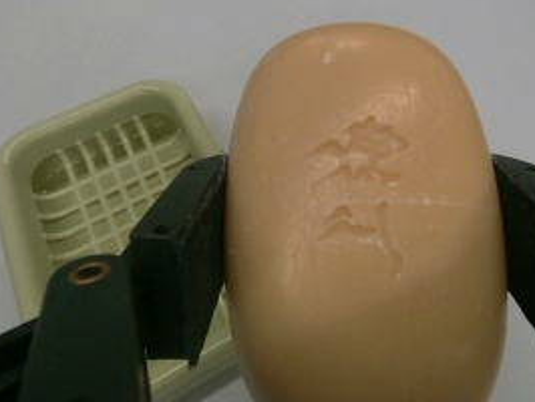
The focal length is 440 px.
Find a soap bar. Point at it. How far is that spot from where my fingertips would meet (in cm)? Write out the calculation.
Where the fingertips would meet: pixel (349, 190), depth ≈ 11.4 cm
Soap bar: pixel (367, 284), depth ≈ 7.3 cm
Forward = object depth − fingertip depth = 7.3 − 11.4 = -4.1 cm
Right of the fingertips ≈ 0.0 cm
Down from the fingertips ≈ 1.3 cm
Straight-line distance = √(forward² + right² + down²) = √((-4.1)² + 0.0² + 1.3²) = 4.3 cm
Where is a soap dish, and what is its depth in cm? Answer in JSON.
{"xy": [85, 167], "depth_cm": 19.2}
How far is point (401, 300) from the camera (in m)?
0.07
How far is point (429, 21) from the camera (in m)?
0.26
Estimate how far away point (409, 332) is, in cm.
7.2
